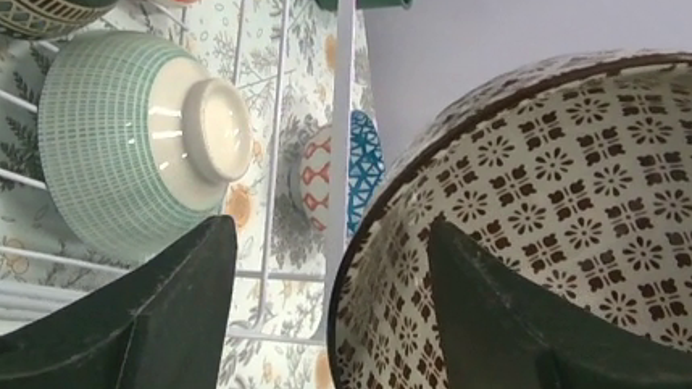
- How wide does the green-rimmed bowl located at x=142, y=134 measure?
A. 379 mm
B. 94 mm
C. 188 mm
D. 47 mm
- B
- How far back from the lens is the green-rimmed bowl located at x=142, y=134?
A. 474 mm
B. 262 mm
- B
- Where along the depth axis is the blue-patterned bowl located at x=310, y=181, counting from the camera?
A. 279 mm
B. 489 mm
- B
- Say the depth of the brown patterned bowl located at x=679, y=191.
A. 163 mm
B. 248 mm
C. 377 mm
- A
